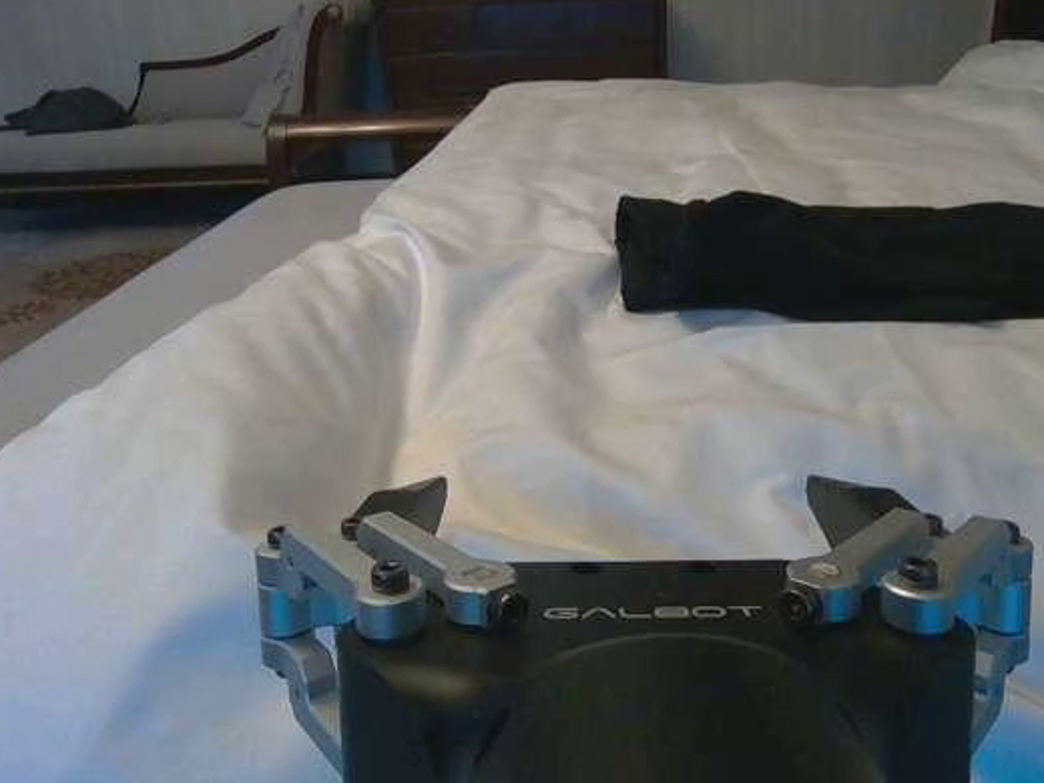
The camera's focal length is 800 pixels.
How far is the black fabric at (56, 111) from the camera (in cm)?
335.0
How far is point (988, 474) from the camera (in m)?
0.321
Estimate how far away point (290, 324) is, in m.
0.422
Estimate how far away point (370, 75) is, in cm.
334.0
